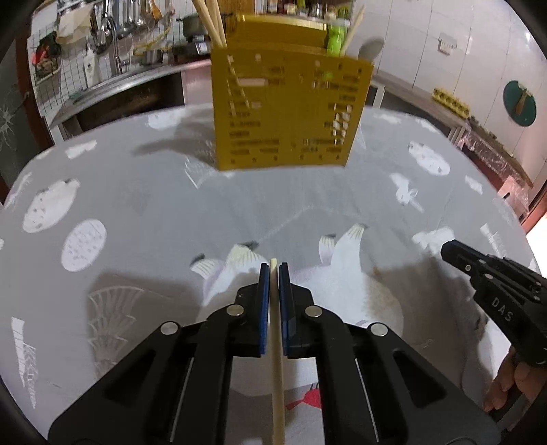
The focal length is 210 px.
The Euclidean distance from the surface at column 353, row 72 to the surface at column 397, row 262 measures 17.8 cm.
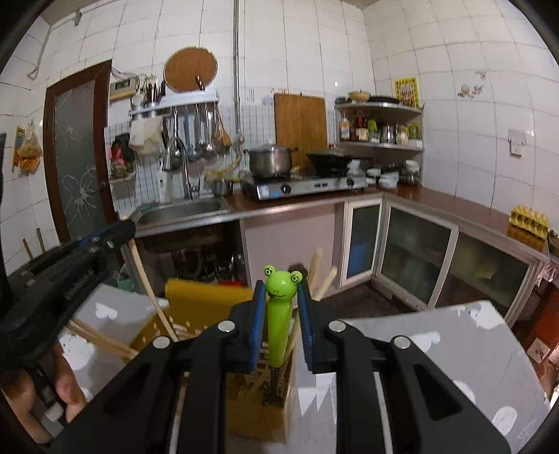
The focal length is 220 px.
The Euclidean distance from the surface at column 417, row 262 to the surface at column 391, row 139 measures 93.9 cm.
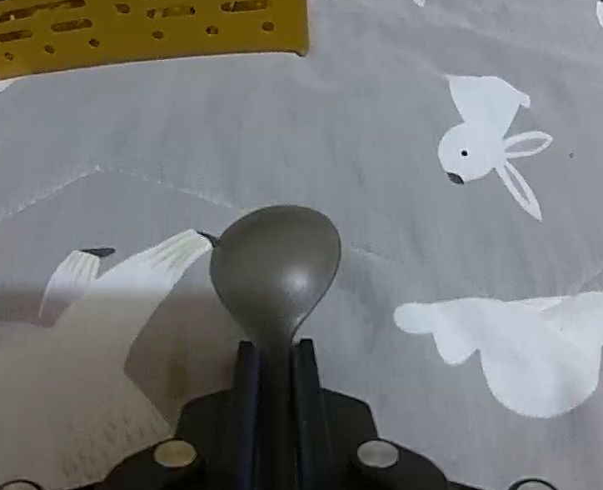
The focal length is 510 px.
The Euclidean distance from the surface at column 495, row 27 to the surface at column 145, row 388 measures 19.9 cm.
